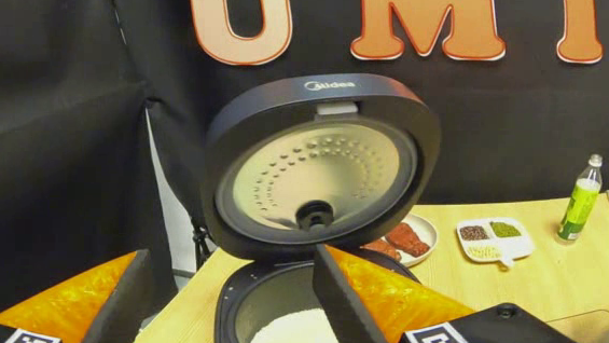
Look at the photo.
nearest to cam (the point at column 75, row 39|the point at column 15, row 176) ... point at column 15, row 176
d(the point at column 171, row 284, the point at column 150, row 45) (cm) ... 102
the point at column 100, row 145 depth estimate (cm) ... 79
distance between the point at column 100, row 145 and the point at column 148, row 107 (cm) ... 24
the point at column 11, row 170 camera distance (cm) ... 52
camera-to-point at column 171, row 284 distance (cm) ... 125
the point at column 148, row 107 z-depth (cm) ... 97
